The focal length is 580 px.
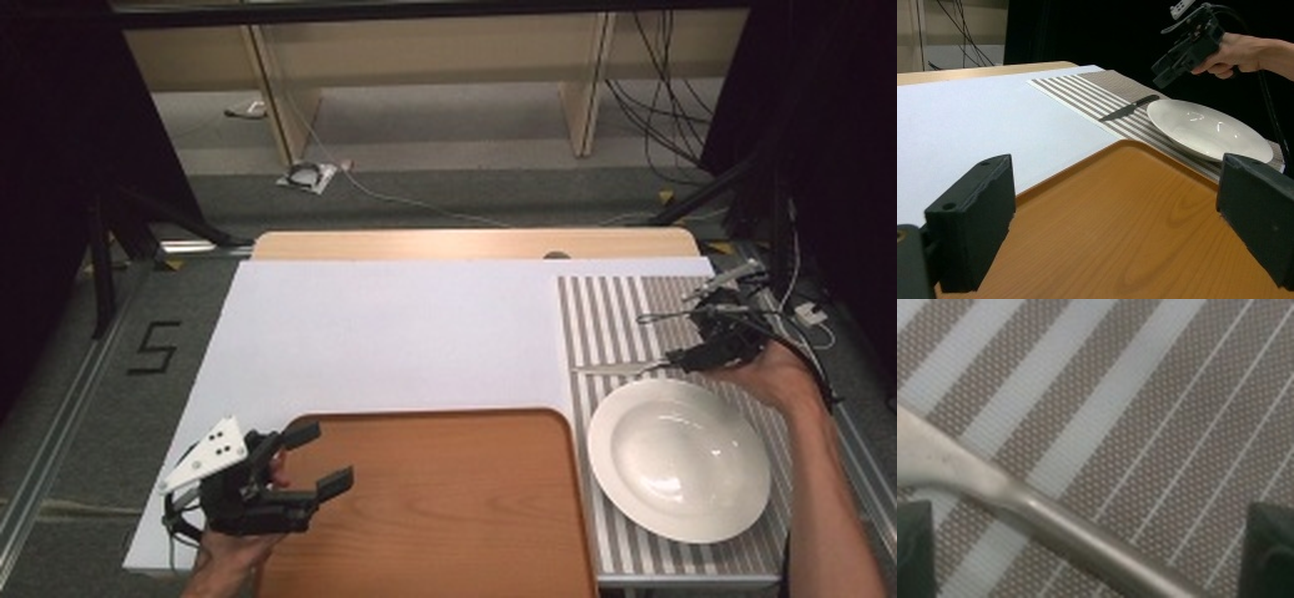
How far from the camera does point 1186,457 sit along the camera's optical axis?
7.59 inches

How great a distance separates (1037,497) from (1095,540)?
0.02 meters

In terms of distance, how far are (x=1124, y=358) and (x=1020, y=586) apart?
0.268 feet

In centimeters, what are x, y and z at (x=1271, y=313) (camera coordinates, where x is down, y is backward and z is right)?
(-4.7, -21.5, 6.1)

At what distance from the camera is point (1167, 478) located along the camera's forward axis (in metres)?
0.19

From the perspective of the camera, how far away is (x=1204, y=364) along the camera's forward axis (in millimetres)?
204

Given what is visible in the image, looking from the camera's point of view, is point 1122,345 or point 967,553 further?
point 1122,345

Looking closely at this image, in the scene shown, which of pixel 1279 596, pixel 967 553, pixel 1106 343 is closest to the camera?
pixel 1279 596

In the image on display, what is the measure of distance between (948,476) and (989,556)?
0.03 m

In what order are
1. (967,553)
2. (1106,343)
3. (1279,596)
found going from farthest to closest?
(1106,343)
(967,553)
(1279,596)

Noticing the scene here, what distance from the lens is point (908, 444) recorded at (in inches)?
6.71

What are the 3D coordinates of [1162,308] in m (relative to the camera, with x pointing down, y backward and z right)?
(-0.047, -0.206, 0.022)

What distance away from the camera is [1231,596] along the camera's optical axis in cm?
18.4

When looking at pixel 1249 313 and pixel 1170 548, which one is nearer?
pixel 1170 548

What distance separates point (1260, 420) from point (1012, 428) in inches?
3.30

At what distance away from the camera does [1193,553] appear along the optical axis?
0.18 meters

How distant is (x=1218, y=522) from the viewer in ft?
0.62

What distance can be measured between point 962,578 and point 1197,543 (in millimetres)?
74

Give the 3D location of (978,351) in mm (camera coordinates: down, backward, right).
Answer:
(-31, -185, -38)

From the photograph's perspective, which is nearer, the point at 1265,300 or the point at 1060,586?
the point at 1060,586

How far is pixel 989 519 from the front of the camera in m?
0.17

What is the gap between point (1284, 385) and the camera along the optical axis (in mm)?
209
